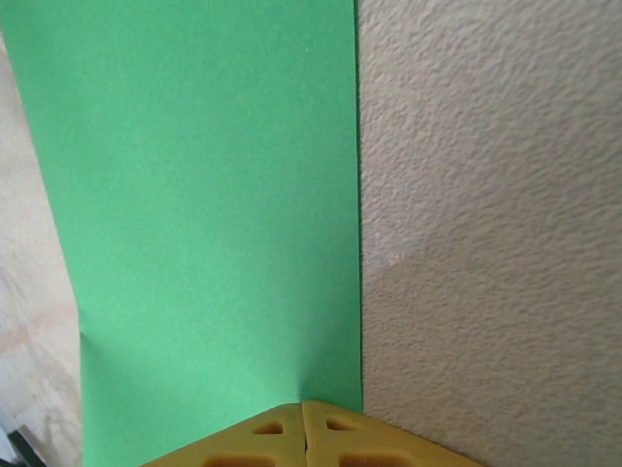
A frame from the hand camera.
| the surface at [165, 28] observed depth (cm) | 7 |
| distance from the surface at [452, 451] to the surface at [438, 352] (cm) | 2 |
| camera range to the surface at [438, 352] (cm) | 6 |
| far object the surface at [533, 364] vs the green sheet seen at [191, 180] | green sheet seen at [191, 180] |
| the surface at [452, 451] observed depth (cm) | 7 |
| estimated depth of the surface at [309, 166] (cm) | 6 |
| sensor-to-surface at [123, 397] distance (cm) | 16 |
